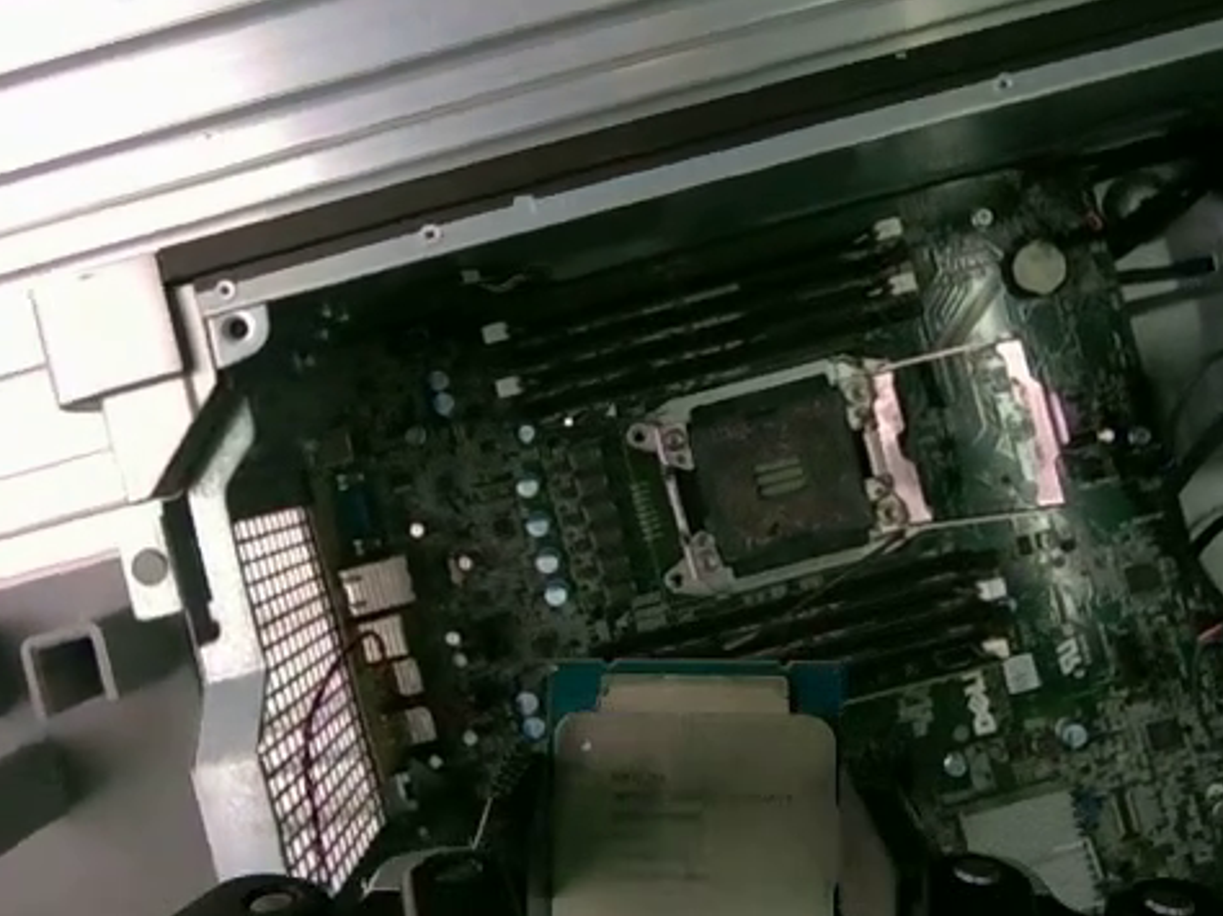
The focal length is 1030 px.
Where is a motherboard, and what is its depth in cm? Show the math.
Location: (839, 434)
Endpoints: (358, 629), (1177, 523)
Size in the image = √((1177 - 358)² + (629 - 523)²) = 826 px
Physical size ≈ 30.3 cm
Depth = focal length × physical size / size in the image = 1030 × 30.3 / 826 = 37.8 cm
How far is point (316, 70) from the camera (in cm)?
41.3
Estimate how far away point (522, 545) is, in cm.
38.6
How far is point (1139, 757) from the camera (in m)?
0.380
